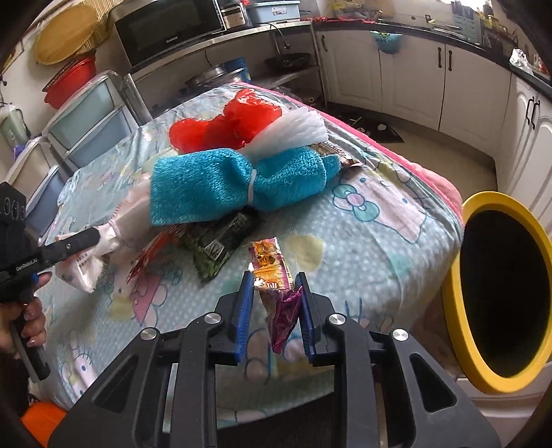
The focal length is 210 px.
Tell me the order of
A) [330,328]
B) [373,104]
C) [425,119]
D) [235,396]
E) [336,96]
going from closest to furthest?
[330,328] < [235,396] < [425,119] < [373,104] < [336,96]

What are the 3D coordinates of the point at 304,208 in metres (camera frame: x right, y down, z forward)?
(0.027, -0.016, 0.191)

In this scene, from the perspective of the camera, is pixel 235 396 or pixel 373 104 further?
pixel 373 104

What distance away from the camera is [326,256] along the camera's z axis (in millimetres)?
156

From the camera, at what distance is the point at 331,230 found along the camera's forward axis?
169 mm

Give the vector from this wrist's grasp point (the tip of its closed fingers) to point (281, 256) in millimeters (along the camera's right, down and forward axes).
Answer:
(3, -16, 13)

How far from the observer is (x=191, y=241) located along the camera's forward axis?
0.179 meters

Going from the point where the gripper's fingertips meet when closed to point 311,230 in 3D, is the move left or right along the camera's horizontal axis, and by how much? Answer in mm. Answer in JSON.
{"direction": "right", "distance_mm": 29}

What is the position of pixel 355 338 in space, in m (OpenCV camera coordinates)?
(0.029, 0.041, 0.065)

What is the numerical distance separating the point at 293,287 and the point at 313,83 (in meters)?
1.646

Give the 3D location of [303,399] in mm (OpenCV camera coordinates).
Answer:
(24, 144, 132)

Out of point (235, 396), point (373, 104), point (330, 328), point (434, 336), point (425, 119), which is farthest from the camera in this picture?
point (373, 104)

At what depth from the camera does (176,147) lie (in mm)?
227

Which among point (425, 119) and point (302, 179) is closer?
point (302, 179)

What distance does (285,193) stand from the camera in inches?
6.66

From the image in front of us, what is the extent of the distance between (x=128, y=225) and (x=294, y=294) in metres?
0.182

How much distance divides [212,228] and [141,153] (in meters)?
0.378

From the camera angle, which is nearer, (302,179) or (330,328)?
(330,328)

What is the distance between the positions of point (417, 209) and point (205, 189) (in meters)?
0.183

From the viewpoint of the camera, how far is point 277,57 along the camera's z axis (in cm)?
111.4

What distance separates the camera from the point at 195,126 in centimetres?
20.9

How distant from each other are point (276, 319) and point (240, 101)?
0.186 m

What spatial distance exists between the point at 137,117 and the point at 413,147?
1.481 metres

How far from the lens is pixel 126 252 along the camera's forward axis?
0.213 metres

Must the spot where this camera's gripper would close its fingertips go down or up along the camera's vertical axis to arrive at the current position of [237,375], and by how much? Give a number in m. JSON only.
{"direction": "down", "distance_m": 0.066}

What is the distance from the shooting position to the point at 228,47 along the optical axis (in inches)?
39.84

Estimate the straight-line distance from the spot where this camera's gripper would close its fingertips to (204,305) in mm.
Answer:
67
